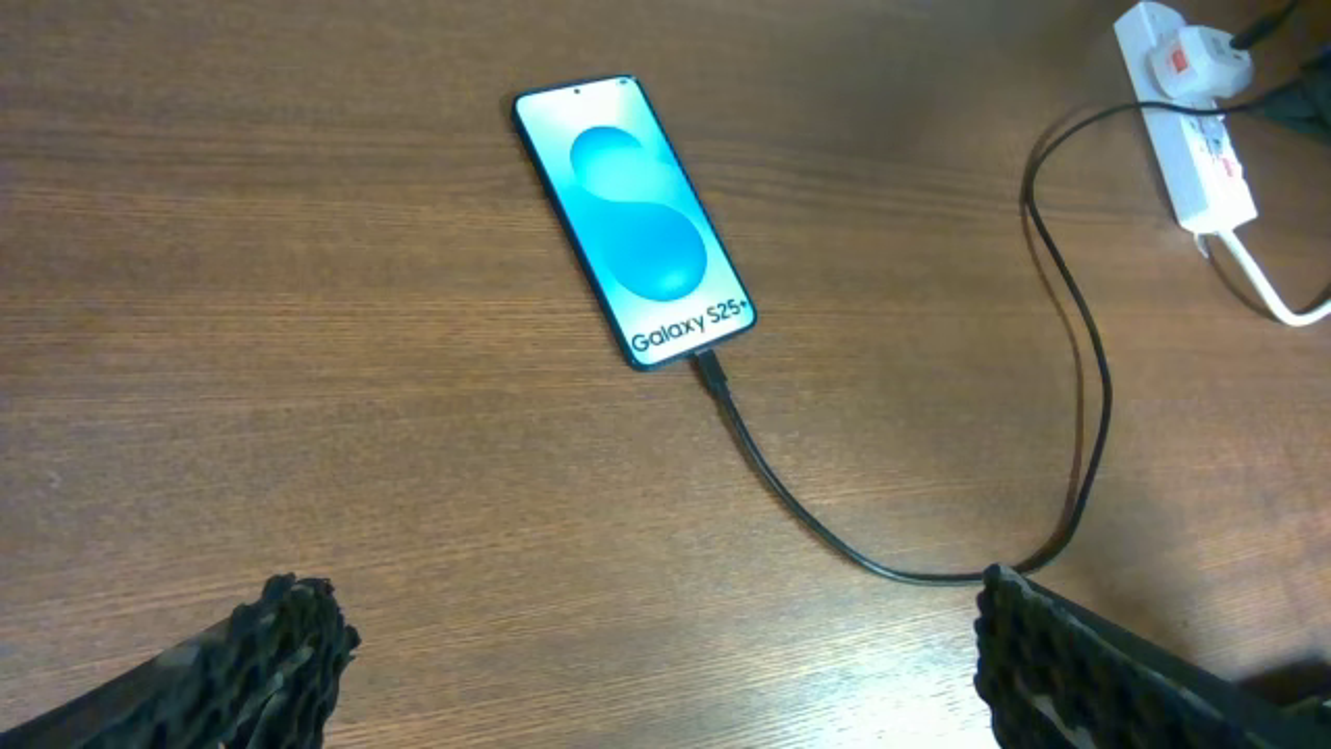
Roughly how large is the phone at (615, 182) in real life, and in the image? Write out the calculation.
Actual span ≈ 15.6 cm
Endpoints: (565, 83), (698, 348)
Apparent span = sqrt((698 - 565)^2 + (348 - 83)^2) = 297 px
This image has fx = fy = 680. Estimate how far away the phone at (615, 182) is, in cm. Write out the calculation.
Distance = focal length * actual span / apparent span = 680 * 15.6 / 297 = 35.7 cm
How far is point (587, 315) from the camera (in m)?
0.327
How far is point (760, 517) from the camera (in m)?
0.326
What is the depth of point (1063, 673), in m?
0.078
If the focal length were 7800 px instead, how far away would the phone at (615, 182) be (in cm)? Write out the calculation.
Distance = focal length * actual span / apparent span = 7800 * 15.6 / 297 = 409.7 cm
